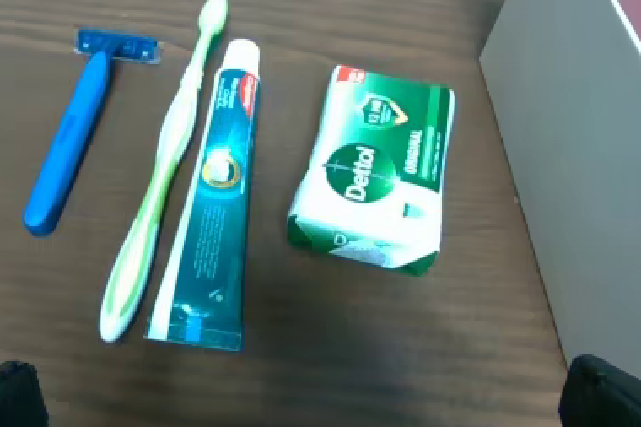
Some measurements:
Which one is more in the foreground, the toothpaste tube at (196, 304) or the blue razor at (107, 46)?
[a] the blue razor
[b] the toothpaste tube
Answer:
[b] the toothpaste tube
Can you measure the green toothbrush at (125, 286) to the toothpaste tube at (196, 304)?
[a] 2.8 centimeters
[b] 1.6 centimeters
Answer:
[a] 2.8 centimeters
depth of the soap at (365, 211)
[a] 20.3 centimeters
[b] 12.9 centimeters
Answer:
[a] 20.3 centimeters
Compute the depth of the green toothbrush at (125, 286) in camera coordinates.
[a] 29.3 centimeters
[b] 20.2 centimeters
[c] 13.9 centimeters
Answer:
[b] 20.2 centimeters
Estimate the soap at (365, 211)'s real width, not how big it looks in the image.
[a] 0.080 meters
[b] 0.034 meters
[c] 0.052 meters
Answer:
[c] 0.052 meters
